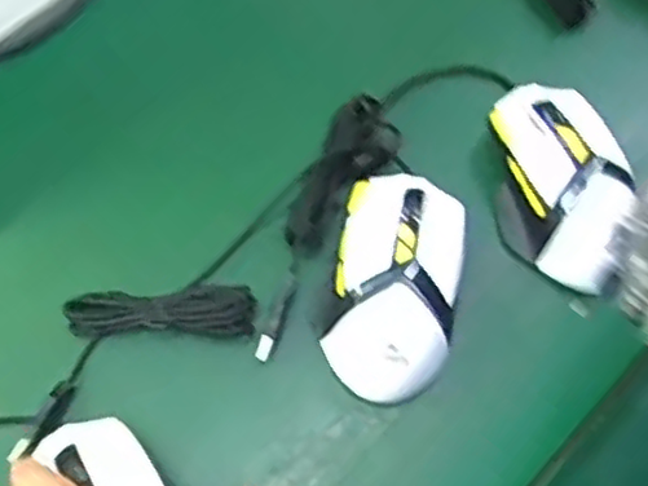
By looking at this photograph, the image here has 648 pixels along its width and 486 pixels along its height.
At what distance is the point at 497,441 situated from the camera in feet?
1.39

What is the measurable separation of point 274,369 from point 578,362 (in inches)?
6.35

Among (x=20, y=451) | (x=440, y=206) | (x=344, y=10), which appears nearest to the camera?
(x=20, y=451)

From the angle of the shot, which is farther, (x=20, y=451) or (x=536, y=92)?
(x=536, y=92)

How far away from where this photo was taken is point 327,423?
1.382ft

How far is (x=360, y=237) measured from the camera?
423mm

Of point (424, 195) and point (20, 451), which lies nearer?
point (20, 451)

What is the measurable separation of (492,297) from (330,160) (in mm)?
117

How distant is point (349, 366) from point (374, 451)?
0.149 feet

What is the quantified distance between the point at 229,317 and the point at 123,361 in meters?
0.06

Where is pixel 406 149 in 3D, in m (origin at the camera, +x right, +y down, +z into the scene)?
(0.048, -0.054, 0.474)

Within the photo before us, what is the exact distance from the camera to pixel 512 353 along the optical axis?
1.426 ft

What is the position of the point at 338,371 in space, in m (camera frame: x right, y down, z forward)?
(0.007, 0.067, 0.426)

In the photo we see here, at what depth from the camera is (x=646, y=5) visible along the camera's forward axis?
52.5 cm

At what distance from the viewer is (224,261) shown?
45.9cm

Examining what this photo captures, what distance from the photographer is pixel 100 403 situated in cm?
42.7

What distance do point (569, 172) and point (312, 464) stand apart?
20.4 cm

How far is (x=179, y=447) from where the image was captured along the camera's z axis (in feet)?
1.38

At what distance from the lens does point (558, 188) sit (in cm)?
42.9

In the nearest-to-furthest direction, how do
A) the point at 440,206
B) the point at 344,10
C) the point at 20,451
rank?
the point at 20,451, the point at 440,206, the point at 344,10

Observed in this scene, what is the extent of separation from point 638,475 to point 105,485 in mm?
264

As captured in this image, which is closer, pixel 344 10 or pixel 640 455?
pixel 640 455

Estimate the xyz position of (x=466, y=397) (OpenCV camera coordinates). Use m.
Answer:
(0.075, 0.081, 0.427)
